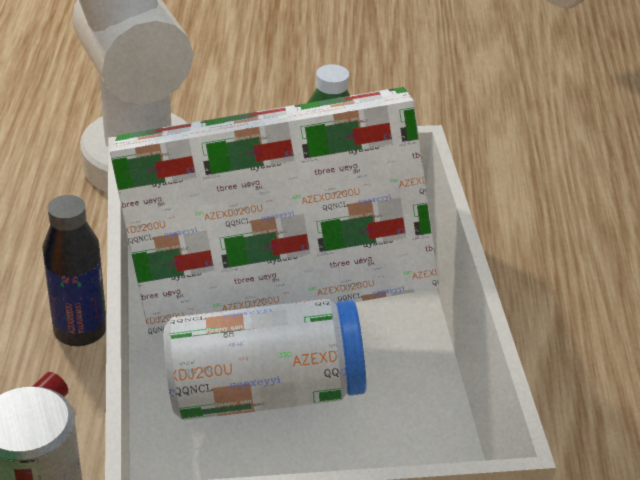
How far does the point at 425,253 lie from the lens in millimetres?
1024

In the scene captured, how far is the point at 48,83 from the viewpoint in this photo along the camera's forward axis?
4.566 ft

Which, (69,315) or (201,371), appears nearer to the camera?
(201,371)

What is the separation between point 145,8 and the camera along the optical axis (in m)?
1.14

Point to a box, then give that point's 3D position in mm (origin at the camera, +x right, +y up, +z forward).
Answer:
(277, 207), at (-34, 26, 1005)

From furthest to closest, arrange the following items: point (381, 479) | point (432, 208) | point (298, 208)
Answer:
1. point (432, 208)
2. point (298, 208)
3. point (381, 479)

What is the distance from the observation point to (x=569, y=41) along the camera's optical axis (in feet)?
4.94

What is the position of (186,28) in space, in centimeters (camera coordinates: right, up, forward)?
(-15.8, 25.0, 149.2)

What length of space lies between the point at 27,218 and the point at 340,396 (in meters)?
0.42

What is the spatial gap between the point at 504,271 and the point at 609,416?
190 millimetres

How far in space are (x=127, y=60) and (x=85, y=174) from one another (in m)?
0.16

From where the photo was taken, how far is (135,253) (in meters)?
1.01

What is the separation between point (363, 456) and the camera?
100.2 centimetres

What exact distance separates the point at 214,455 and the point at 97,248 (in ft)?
0.64

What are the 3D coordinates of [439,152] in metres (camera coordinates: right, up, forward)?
(0.106, 0.078, 1.119)

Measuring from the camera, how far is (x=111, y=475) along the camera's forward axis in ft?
2.72

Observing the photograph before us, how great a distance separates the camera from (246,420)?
3.364ft

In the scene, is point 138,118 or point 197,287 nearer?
point 197,287
